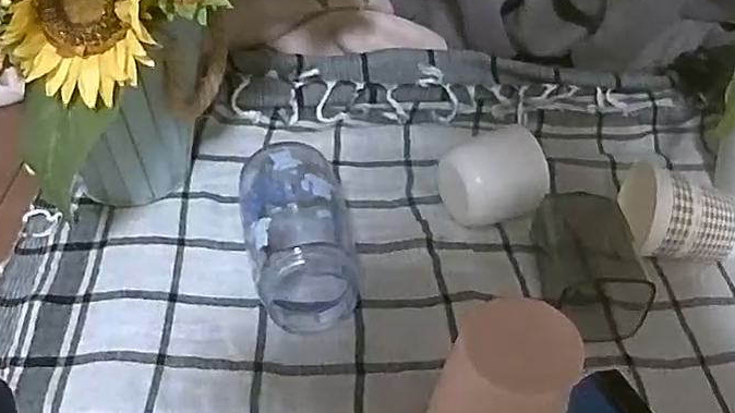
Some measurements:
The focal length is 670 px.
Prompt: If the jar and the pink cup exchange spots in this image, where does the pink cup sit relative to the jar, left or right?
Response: left

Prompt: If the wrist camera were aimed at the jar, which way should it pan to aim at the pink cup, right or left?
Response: right

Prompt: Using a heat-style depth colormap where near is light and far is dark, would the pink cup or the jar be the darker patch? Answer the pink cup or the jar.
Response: the jar

